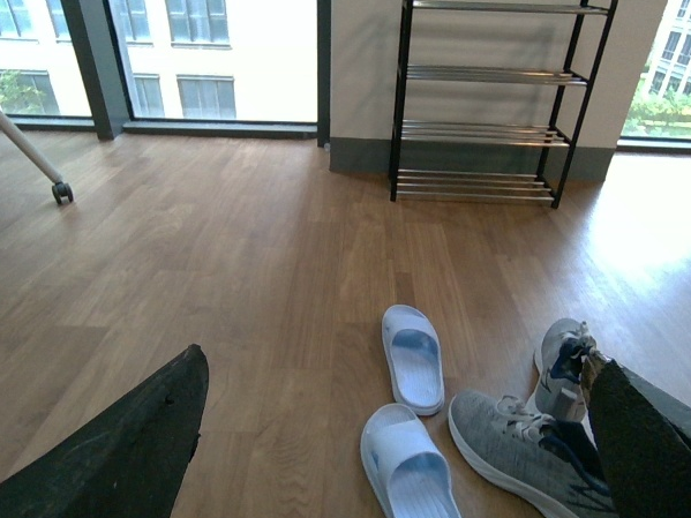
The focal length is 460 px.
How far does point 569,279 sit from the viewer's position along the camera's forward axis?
0.997 meters

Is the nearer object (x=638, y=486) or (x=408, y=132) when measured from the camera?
(x=638, y=486)

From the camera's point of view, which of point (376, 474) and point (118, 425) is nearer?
point (118, 425)

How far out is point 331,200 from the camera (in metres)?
1.345

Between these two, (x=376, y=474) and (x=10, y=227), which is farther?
(x=10, y=227)

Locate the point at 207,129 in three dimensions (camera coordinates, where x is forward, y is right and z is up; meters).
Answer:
(1.919, -0.575, 0.537)

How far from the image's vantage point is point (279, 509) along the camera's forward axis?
1.884ft

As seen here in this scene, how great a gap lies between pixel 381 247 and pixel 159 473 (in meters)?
1.034

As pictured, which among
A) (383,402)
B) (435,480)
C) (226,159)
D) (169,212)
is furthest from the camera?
(226,159)

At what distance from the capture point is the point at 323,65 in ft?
5.250

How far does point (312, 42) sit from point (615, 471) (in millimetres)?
2116

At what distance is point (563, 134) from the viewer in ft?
4.623

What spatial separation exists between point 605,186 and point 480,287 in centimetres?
76.1

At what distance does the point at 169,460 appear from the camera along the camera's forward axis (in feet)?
0.269

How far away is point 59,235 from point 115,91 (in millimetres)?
969

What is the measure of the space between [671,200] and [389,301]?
100.1cm

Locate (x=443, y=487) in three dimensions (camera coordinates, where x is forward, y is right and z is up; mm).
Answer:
(562, 122, -283)

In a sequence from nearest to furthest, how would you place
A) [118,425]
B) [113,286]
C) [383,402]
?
1. [118,425]
2. [383,402]
3. [113,286]

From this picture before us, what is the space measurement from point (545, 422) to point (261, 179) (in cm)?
115.3

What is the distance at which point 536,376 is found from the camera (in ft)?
2.516

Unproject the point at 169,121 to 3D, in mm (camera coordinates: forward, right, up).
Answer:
(2014, -771, 600)

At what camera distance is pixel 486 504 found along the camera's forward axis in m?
0.570

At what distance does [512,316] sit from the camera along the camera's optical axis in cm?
89.5
